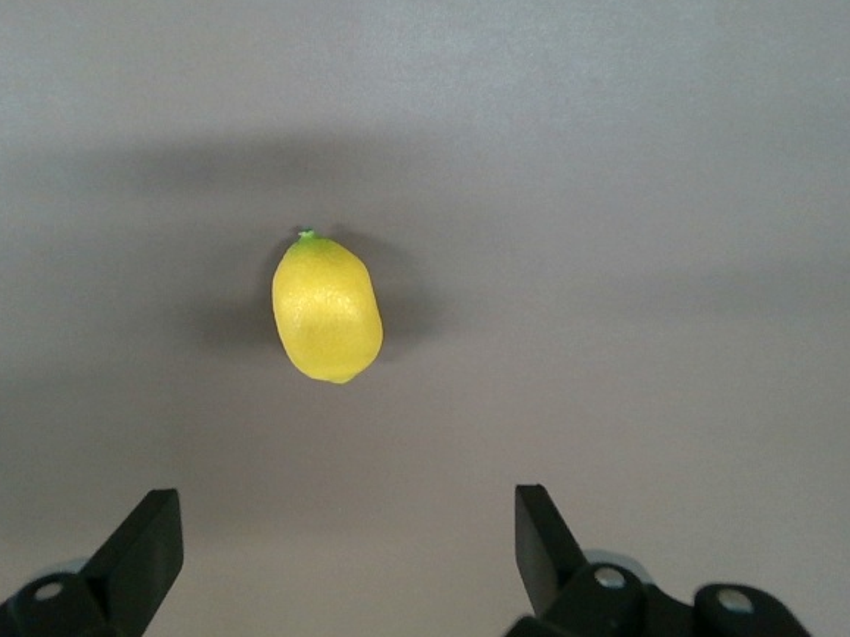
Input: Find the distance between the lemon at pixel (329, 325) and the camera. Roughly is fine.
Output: Somewhere near 31 centimetres.
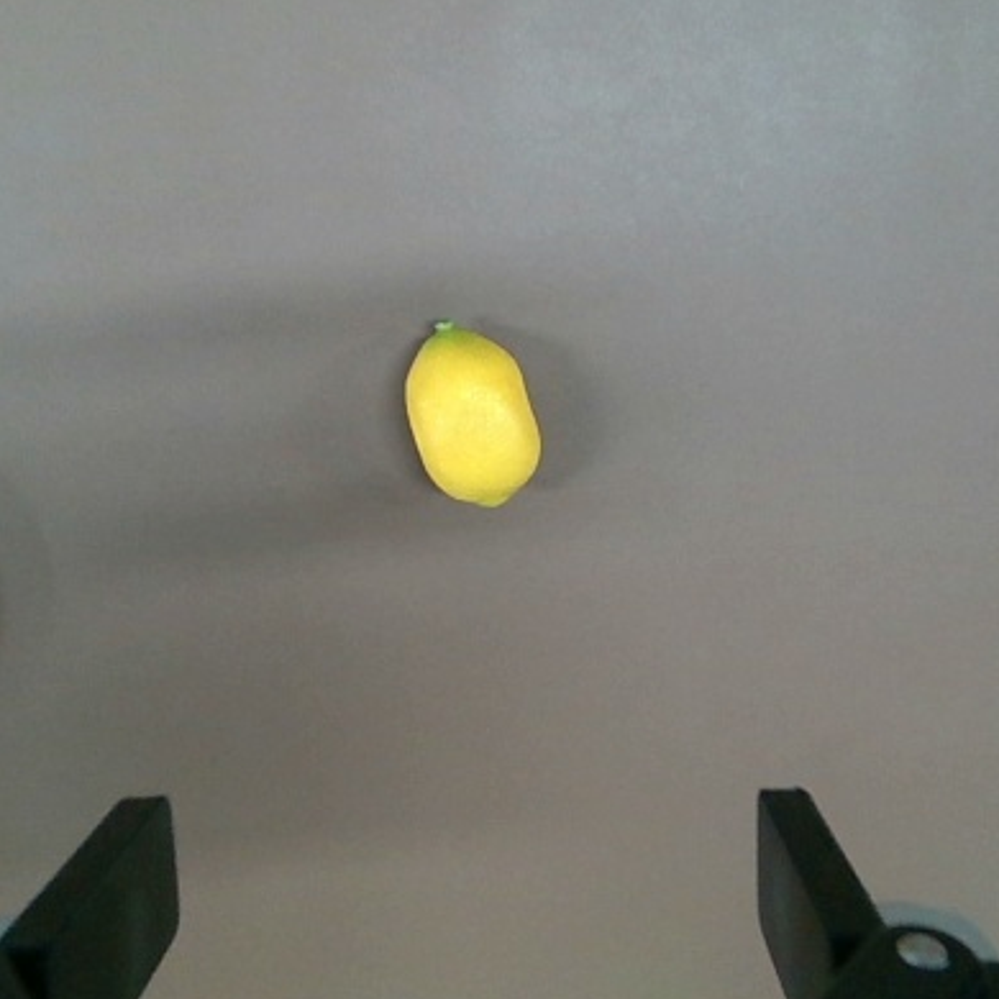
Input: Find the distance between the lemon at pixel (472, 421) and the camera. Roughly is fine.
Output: Somewhere near 46 centimetres.
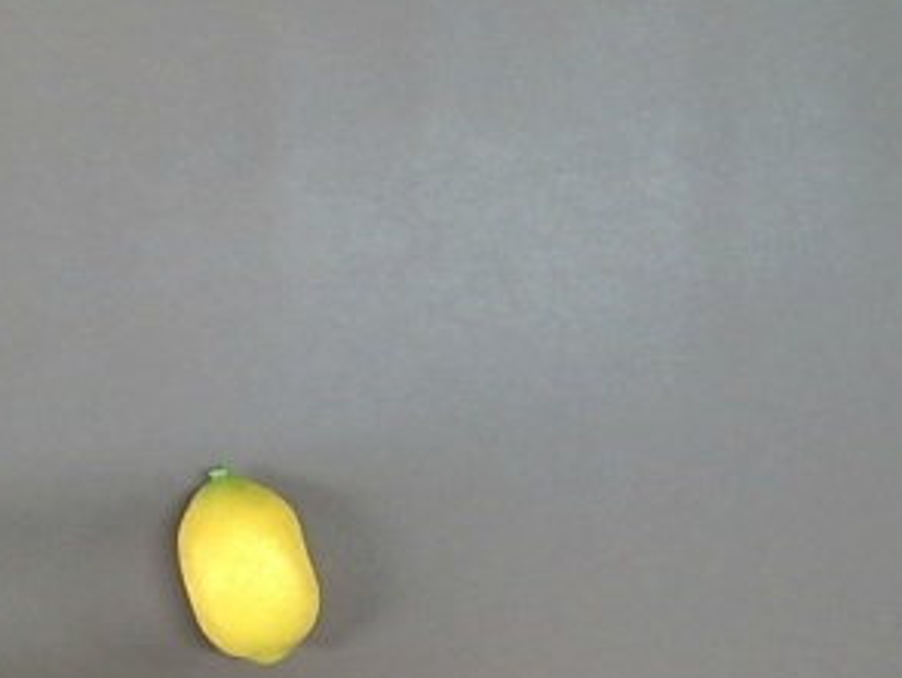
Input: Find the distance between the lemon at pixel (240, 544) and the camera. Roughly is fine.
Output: Somewhere near 53 centimetres.
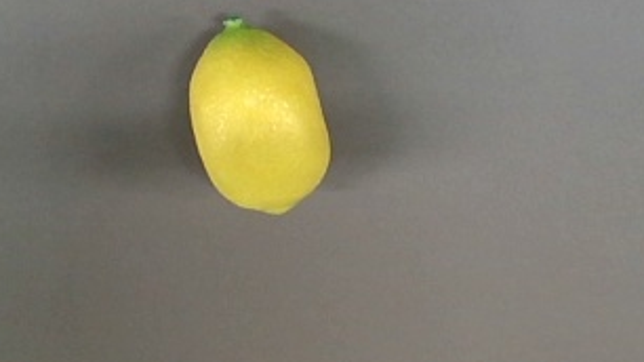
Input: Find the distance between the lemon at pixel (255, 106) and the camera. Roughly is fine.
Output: Somewhere near 35 centimetres.
